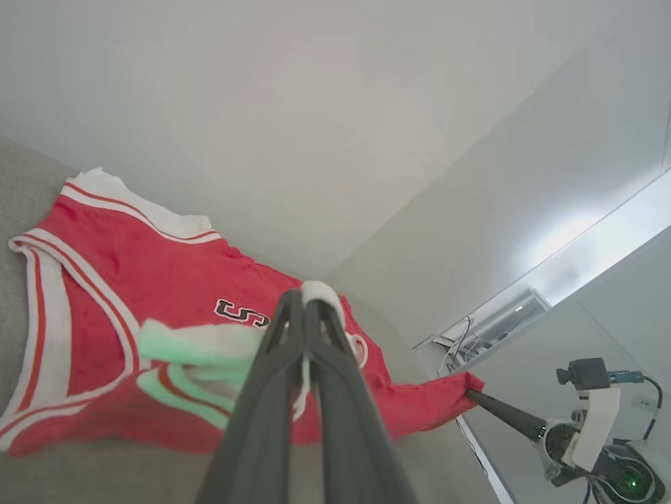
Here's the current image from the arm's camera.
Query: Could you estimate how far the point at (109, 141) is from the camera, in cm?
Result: 44.4 centimeters
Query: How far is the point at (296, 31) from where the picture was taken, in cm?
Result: 44.9 centimeters
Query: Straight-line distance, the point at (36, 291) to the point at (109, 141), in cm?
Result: 33.4 centimeters
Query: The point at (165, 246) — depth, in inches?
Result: 12.2 inches
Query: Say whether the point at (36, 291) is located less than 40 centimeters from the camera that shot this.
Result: yep
